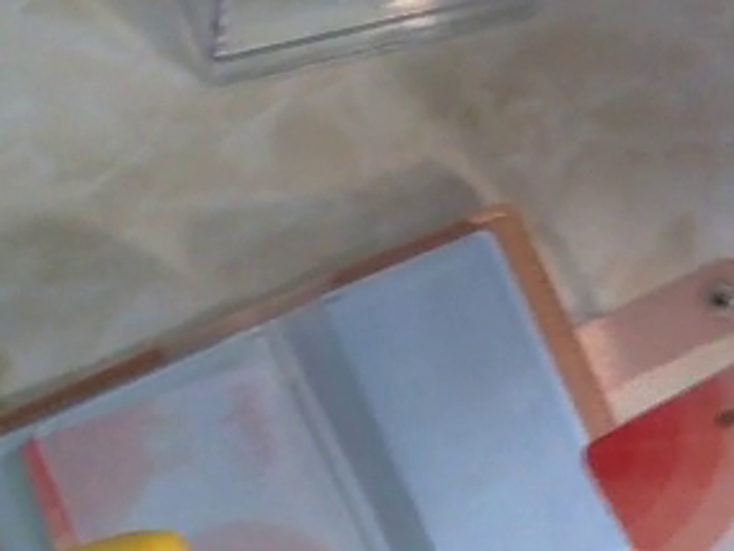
When point [706, 529] and point [261, 323] are compared by camera distance, the farther is point [261, 323].
The distance from the camera to point [256, 135] exceeds that to point [68, 487] by 4 cm.
A string stretched from point [68, 487] to point [261, 323] would measure 6 cm.
